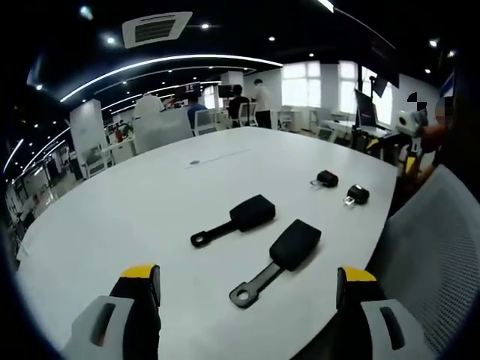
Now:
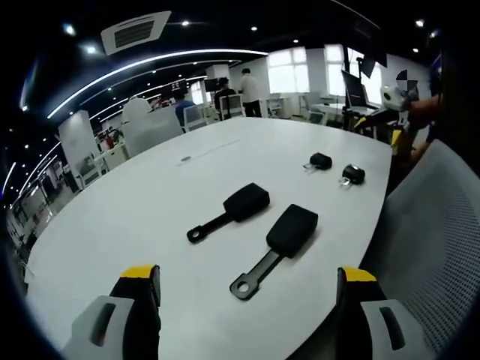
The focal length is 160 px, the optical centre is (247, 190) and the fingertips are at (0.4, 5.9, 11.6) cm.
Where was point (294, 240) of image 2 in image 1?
[296, 254]
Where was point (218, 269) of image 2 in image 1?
[219, 276]
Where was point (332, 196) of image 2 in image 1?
[336, 214]
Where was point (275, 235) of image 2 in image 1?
[278, 248]
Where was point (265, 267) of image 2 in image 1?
[265, 278]
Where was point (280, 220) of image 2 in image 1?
[284, 234]
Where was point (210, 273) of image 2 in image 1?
[211, 279]
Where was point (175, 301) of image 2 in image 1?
[175, 300]
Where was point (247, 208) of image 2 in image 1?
[253, 218]
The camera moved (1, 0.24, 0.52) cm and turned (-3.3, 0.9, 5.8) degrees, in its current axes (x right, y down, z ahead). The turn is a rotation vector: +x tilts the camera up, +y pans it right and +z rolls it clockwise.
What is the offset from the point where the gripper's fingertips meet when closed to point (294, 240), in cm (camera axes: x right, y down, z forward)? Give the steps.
Same point in image 1: (296, 254)
Lens distortion: small
With the camera's turn undone = (296, 254) rotated by (3.3, -0.9, -5.8) degrees = (298, 238)
Parallax in x = 298 - 294 = 4 px, too small to triangulate
Depth ≈ 19.8 cm
Right of the camera ≈ 6.2 cm
Down from the camera ≈ 6.5 cm
Offset = (right, down, depth) - fingertips = (6.2, 6.5, 19.8) - (0.4, 5.9, 11.6) = (5.8, 0.6, 8.2) cm
Is that point where the fingertips would close? no
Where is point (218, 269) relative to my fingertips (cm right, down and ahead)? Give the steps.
Same point in image 1: (219, 276)
Lens distortion: too large to triangulate
Depth ≈ 20.2 cm
Right of the camera ≈ -4.1 cm
Down from the camera ≈ 11.1 cm
Offset = (right, down, depth) - fingertips = (-4.1, 11.1, 20.2) - (0.4, 5.9, 11.6) = (-4.5, 5.2, 8.6) cm
Is that point where the fingertips would close? no
